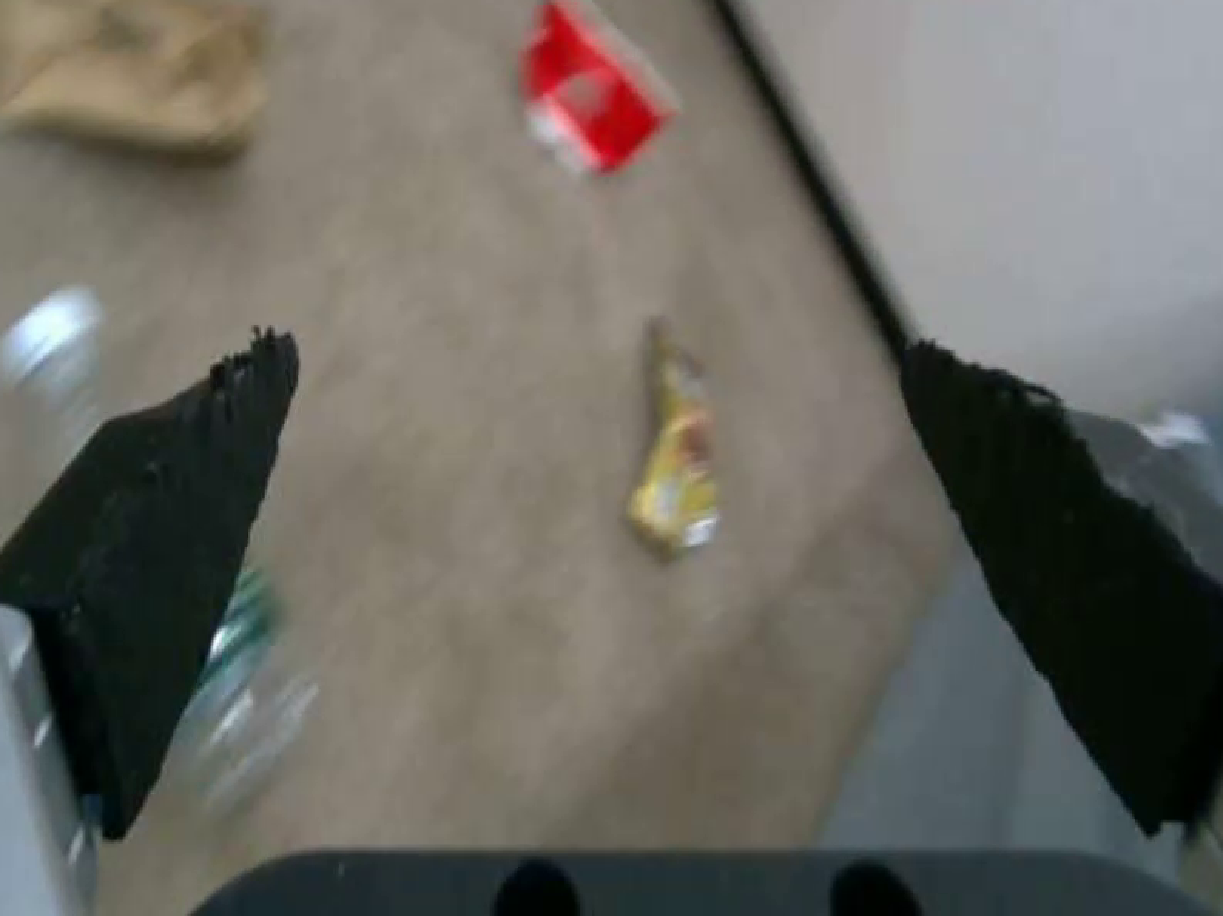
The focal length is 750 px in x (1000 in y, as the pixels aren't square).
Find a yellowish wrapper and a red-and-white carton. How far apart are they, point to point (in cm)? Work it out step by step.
Yellowish wrapper: pixel (676, 463), depth ≈ 63.7 cm
Red-and-white carton: pixel (589, 85), depth ≈ 75.4 cm
Gap across the image ≈ 28.1 cm
Depth gap = 75.4 - 63.7 = 11.7 cm
Total distance = √(gap across the image² + depth gap²) = √(28.1² + 11.7²) = 30.4 cm
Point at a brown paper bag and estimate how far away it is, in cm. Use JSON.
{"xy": [88, 39], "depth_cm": 40.3}
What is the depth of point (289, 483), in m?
0.421
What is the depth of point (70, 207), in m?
0.398
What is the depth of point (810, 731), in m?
0.651
